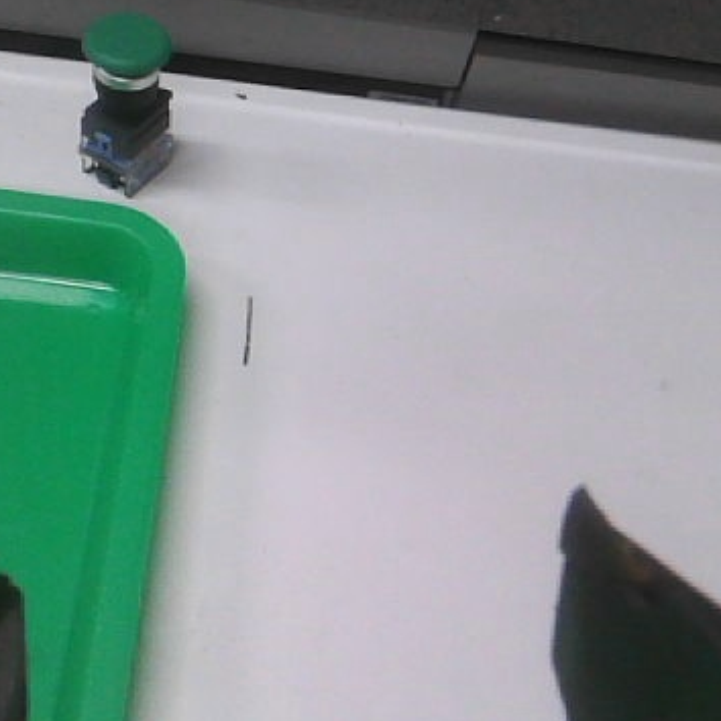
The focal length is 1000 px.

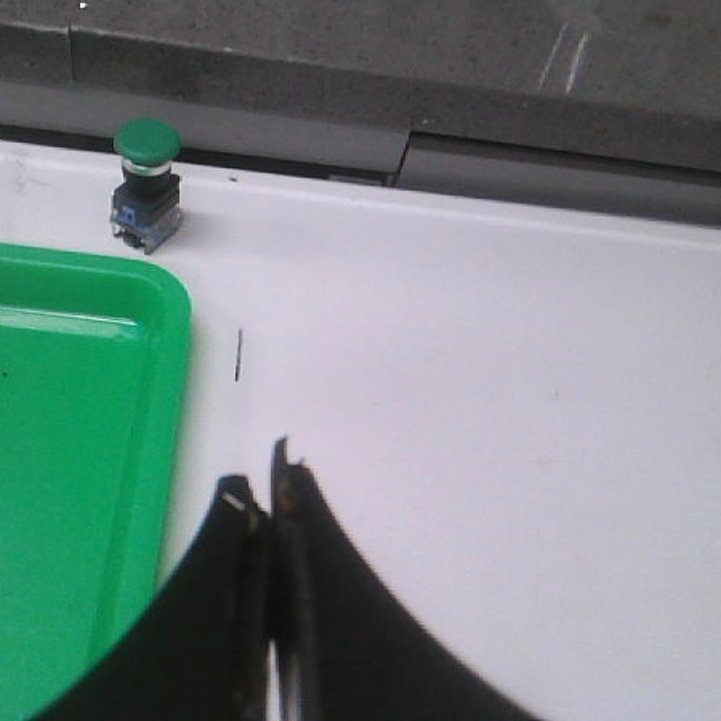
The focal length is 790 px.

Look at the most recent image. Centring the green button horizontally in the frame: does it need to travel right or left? right
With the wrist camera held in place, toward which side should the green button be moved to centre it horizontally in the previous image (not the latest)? right
